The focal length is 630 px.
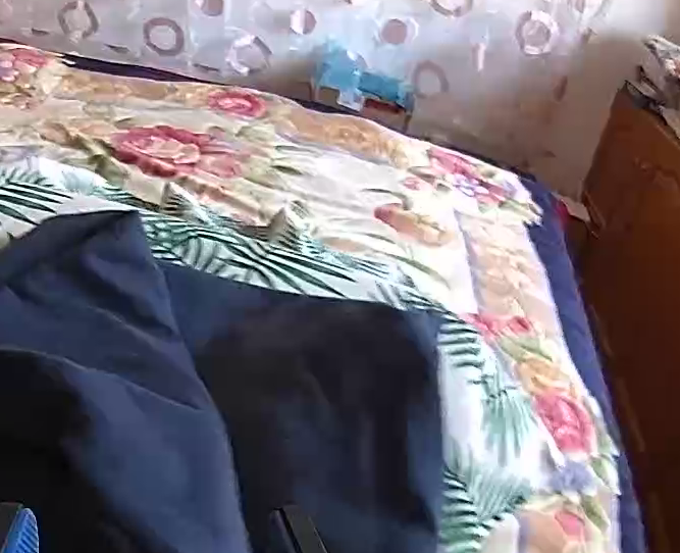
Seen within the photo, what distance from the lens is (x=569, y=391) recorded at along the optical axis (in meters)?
0.86

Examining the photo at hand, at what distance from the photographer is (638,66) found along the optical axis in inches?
75.63

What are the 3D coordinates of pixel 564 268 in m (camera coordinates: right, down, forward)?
(0.475, -0.028, 1.268)

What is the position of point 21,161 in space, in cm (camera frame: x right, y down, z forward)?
(-53.7, -21.4, 98.5)

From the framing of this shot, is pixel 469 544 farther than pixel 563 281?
No

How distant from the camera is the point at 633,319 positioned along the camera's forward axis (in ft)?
5.39

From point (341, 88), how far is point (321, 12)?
0.955 ft

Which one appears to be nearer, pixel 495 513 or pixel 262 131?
pixel 495 513

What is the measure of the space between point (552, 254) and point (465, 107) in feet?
3.02

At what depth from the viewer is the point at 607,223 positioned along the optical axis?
1.93m

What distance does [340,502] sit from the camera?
0.758 ft

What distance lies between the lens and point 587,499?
0.66m

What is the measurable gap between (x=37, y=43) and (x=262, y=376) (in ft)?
7.27

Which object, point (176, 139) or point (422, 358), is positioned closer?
point (422, 358)

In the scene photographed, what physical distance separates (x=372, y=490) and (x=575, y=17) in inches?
80.62

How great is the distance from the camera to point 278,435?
25.1 centimetres

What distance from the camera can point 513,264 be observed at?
1.19 m

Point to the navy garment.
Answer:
(113, 463)
